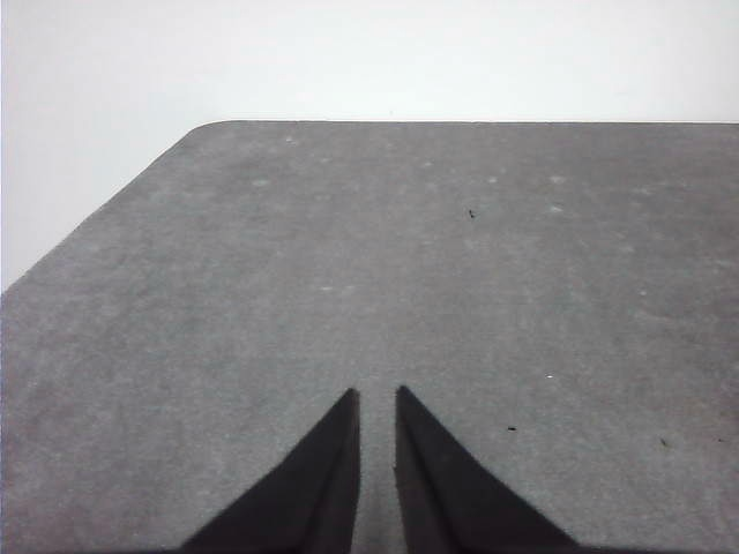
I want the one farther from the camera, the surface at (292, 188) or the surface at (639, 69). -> the surface at (639, 69)
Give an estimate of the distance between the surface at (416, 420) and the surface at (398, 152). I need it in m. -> 0.529 m
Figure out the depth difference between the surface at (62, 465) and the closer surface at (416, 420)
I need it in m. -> 0.148 m
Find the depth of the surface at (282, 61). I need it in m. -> 0.664 m
